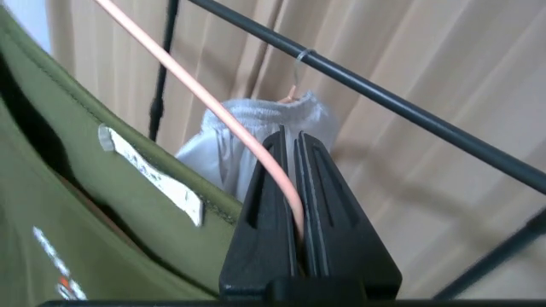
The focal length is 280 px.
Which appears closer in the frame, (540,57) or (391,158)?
(540,57)

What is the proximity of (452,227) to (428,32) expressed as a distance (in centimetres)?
40.3

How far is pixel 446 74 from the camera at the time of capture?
1.584 ft

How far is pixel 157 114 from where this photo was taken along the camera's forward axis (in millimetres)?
709

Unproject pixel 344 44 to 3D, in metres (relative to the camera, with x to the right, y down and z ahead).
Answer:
(0.147, -0.218, 0.547)

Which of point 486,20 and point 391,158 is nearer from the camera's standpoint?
point 486,20

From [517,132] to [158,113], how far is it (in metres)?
0.75

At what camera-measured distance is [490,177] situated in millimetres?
515

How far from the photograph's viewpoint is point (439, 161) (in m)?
0.55

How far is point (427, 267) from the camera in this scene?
658mm

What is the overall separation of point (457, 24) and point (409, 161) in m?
0.26

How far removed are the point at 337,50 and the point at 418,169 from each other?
0.974ft

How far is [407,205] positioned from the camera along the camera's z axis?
620mm

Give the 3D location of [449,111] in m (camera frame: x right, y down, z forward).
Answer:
(0.329, -0.079, 0.502)

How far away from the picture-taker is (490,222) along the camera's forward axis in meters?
0.55

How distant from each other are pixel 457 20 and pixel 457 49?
0.05m

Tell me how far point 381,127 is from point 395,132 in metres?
0.03

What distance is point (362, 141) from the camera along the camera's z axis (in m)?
0.60

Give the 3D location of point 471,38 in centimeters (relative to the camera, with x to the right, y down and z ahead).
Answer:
(33.0, -19.0, 44.7)

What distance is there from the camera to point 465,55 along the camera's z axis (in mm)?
460
